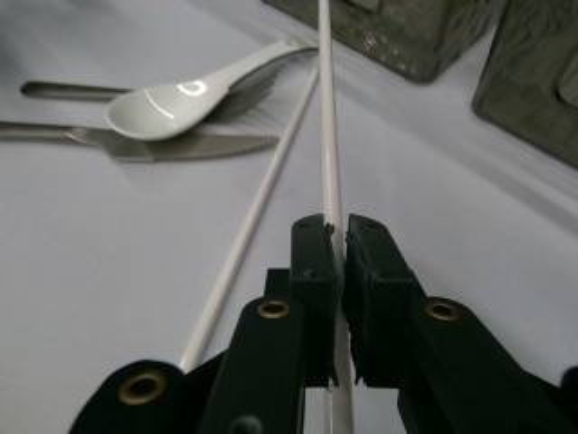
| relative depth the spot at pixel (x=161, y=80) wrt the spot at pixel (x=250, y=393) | 8.2 inches. |
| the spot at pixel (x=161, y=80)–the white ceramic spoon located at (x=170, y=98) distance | 1.5 inches. |
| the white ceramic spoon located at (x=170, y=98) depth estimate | 9.0 inches. |
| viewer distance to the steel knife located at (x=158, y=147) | 8.9 inches. |
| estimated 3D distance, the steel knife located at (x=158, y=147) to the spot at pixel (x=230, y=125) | 1.7 inches. |
